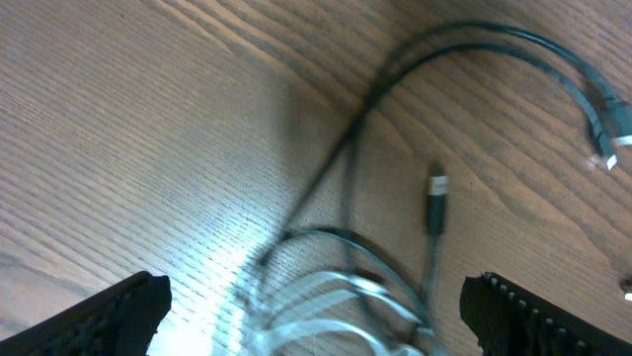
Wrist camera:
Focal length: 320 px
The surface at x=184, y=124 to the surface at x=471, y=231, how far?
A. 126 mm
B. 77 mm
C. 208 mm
C. 208 mm
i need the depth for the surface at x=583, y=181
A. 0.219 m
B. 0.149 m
A. 0.219 m
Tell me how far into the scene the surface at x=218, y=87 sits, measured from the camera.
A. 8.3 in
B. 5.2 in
A. 8.3 in
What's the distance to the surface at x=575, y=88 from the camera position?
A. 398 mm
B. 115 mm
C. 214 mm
C. 214 mm
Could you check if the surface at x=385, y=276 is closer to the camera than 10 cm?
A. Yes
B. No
B. No
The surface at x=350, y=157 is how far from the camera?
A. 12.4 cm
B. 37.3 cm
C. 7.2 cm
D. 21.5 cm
D. 21.5 cm
